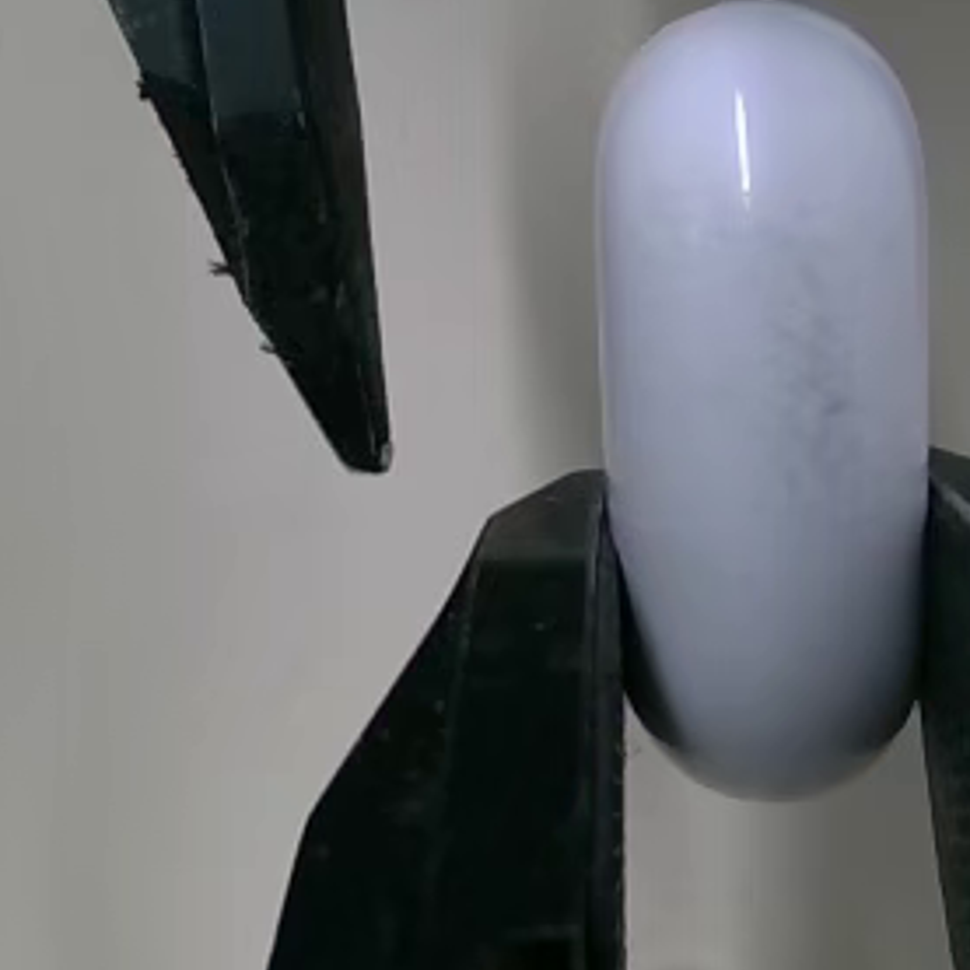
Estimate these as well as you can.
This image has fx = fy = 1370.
To grasp the white earbud case, the gripper must open about 0.020m.
The distance between the lens and the white earbud case is 0.078m.
The maximum extent of the white earbud case is roughly 0.050m.
